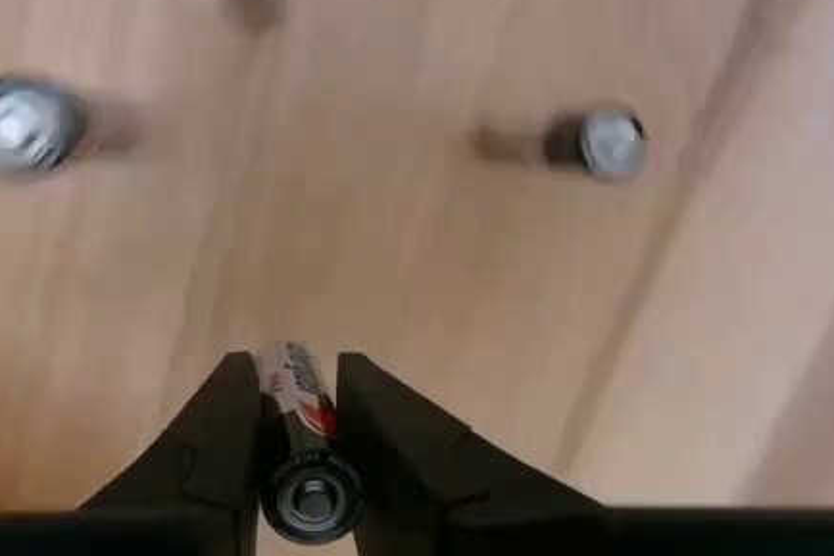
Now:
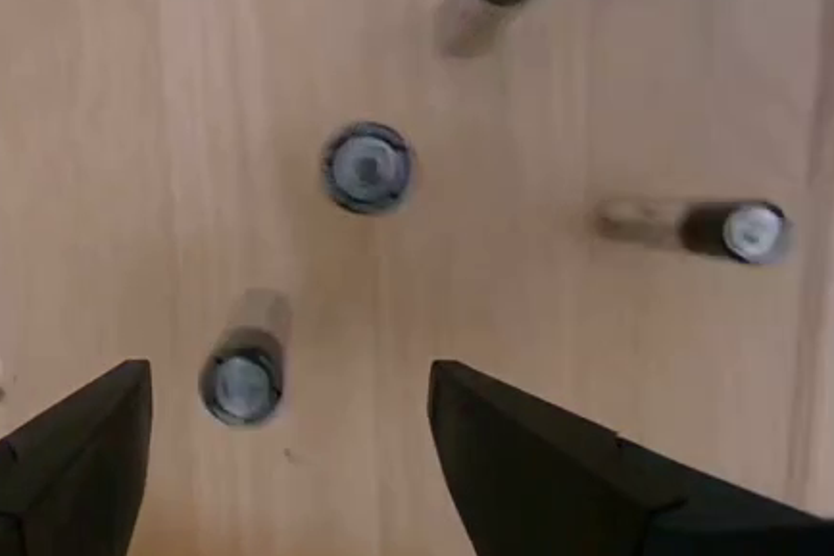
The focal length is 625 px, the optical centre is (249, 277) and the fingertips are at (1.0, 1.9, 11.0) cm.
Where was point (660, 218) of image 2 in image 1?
[531, 130]
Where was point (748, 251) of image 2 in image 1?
[601, 158]
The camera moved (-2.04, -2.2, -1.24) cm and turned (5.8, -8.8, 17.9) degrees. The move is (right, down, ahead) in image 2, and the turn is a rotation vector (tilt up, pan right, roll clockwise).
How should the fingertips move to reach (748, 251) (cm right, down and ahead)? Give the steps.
Same point in image 1: (601, 158)
Lens distortion: small
Without the rotation = (601, 158) rotated by (-5.8, 8.8, -17.9) degrees = (678, 88)
Disparity in y = 88 − 251 = -163 px
Pixels from centre = 88 − 277 = -189 px
Depth = (focal length × move down − pixels from centre × move ahead) ÷ disparity = (625 × (-2.2) − (-189) × (-1.24)) ÷ (-163) = (-1375 − 234.36) ÷ (-163) = -1609.36 ÷ (-163) = 9.9 cm
Right of the camera = (x − centre x) × depth ÷ focal length = (748 − 249) × 9.9 ÷ 625 = 7.9 cm
Down from the camera = (y − centre y) × depth ÷ focal length = (251 − 277) × 9.9 ÷ 625 = -0.4 cm
Offset = (right, down, depth) − fingertips = (7.9, -0.4, 9.9) − (1.0, 1.9, 11.0) = (6.9, -2.3, -1.1) cm
Between the fingers? no
